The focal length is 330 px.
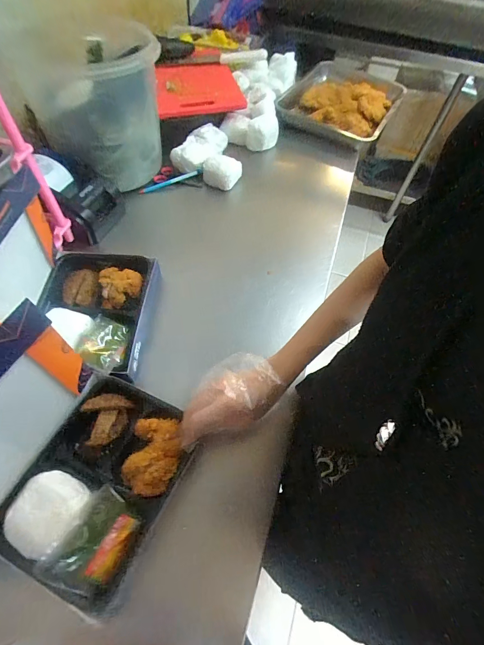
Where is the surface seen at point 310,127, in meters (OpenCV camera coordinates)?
(0.173, -0.497, 0.842)

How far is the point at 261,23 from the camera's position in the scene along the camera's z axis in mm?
1042

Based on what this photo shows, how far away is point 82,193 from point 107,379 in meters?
0.356

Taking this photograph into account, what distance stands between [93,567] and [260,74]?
108.7 centimetres

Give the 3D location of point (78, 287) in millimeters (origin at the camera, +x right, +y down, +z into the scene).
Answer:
(-266, -57, 540)

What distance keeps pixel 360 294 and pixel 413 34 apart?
1160mm

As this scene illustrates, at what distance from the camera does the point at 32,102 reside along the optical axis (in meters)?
0.612

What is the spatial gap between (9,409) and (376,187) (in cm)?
190.1

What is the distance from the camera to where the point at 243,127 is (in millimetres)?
809

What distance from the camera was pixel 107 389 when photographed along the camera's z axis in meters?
0.452

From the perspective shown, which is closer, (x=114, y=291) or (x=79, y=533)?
(x=79, y=533)

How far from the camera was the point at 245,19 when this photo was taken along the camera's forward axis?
3.301 feet

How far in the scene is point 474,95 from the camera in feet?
4.667

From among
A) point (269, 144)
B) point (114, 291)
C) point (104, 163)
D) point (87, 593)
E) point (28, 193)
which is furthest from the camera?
point (269, 144)

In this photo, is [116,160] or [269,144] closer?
[116,160]

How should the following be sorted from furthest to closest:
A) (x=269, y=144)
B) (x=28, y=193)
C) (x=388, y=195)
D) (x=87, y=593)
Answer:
(x=388, y=195) > (x=269, y=144) > (x=28, y=193) > (x=87, y=593)

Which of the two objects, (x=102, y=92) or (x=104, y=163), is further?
(x=104, y=163)

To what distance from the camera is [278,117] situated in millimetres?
817

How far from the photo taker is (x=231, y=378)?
16.39 inches

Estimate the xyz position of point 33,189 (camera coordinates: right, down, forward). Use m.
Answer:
(-0.277, -0.177, 0.439)

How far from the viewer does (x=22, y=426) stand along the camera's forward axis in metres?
0.430

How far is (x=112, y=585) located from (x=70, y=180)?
0.619m

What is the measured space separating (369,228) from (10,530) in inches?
73.79
